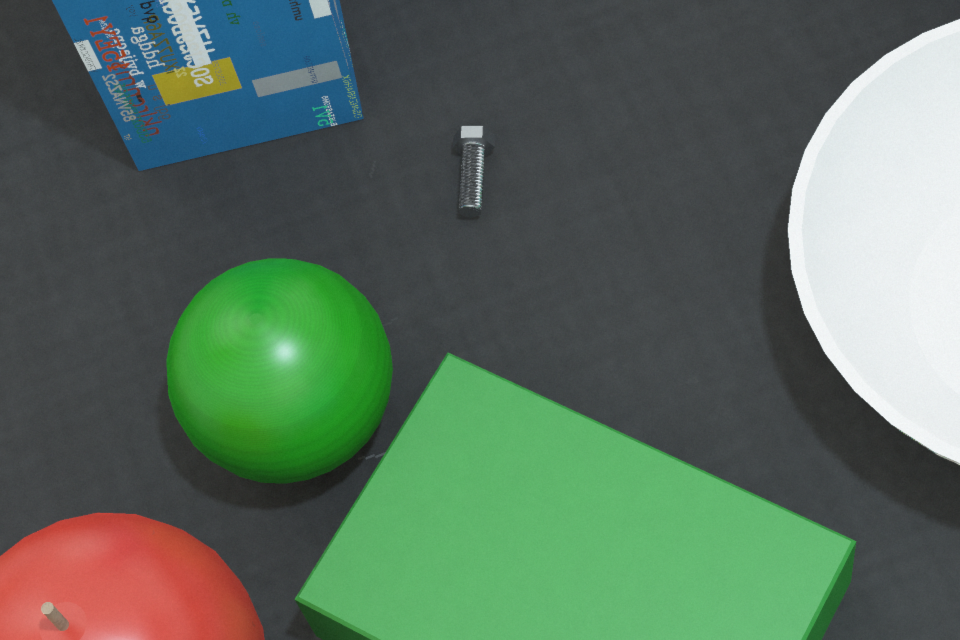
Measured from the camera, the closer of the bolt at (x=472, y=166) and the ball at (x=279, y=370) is the ball.
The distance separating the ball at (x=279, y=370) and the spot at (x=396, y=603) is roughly 6 cm.
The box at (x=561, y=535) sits 43 cm from the camera.
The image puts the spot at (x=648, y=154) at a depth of 50 cm.
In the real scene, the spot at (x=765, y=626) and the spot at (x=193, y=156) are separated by 20 cm, point to point.
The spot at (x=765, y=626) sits 42 cm from the camera.
